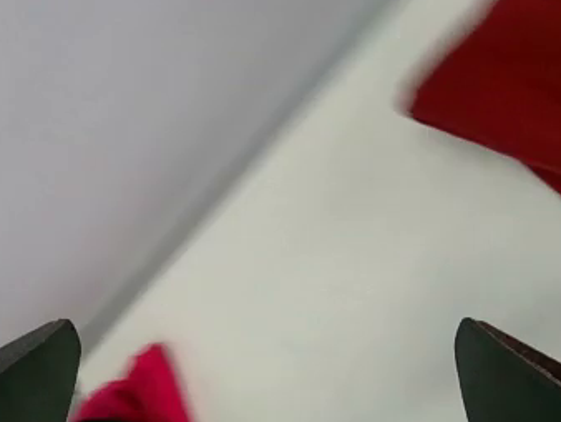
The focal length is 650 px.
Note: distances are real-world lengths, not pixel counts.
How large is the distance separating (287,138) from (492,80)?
0.564 ft

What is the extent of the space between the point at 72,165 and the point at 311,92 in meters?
0.16

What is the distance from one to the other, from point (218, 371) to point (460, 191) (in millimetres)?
219

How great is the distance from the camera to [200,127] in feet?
1.39

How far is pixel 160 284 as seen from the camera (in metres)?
0.53

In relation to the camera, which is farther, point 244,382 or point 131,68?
point 244,382

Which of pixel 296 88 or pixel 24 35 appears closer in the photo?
pixel 24 35

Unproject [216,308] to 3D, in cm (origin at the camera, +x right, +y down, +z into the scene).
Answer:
(-4.7, 7.1, 47.4)

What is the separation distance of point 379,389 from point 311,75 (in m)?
0.20

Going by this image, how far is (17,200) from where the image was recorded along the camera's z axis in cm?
41.1

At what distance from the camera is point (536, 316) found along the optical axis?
315 mm

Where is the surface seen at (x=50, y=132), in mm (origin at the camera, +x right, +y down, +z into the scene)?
(-133, -45, 378)

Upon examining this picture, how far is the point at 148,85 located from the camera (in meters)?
0.38

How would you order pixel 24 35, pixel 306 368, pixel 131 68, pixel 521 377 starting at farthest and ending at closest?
pixel 306 368
pixel 131 68
pixel 24 35
pixel 521 377

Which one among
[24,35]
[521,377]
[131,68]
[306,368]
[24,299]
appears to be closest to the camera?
[521,377]

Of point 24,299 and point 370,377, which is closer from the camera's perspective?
point 370,377

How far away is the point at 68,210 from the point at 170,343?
0.446ft

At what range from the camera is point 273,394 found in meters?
0.42

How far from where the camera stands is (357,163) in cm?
40.7

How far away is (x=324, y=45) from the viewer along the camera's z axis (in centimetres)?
40.8

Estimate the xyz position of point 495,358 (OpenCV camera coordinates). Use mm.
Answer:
(41, 28, 124)

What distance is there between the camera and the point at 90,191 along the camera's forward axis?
1.421ft

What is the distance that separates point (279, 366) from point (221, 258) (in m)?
0.10
